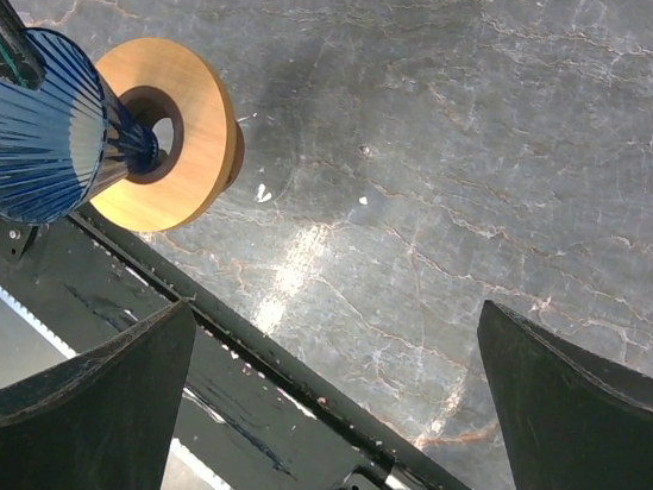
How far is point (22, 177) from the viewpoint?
26.9 centimetres

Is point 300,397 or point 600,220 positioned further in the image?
point 300,397

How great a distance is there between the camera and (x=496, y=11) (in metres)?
0.382

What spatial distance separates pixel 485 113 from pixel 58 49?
0.286 meters

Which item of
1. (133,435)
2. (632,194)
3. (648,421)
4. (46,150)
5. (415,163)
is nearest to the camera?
(648,421)

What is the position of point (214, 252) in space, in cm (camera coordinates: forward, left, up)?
(48.0, 10.3, -0.7)

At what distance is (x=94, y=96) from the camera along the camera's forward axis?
0.257 metres

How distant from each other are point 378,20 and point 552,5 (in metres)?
0.130

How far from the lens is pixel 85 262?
1.751ft

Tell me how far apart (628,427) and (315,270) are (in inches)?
14.88

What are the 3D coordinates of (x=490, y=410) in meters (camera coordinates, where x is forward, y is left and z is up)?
(0.398, -0.130, -0.131)

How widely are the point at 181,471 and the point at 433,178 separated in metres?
0.372

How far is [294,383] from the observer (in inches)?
18.48

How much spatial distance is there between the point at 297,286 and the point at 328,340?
0.055m

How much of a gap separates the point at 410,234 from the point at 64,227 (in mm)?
365

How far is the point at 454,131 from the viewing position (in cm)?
39.7

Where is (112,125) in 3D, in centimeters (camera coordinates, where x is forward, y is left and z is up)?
(26.0, 10.7, 6.0)

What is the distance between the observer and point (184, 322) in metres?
0.143

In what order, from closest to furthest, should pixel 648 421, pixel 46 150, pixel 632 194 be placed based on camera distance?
pixel 648 421 → pixel 46 150 → pixel 632 194

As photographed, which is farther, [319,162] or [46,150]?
[319,162]

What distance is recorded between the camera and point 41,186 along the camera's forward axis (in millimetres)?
268

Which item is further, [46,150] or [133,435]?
[46,150]

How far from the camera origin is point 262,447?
47.1 cm
